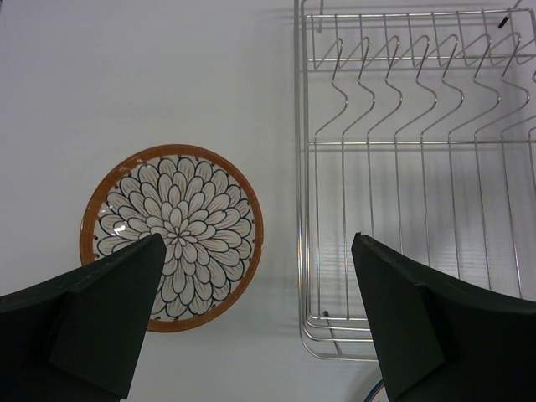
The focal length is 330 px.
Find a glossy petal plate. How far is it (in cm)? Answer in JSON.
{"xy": [181, 193], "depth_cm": 39.1}
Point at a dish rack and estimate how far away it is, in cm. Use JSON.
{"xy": [415, 123], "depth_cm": 39.9}
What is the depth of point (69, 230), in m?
0.40
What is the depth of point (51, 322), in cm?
7.4
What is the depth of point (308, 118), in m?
0.41
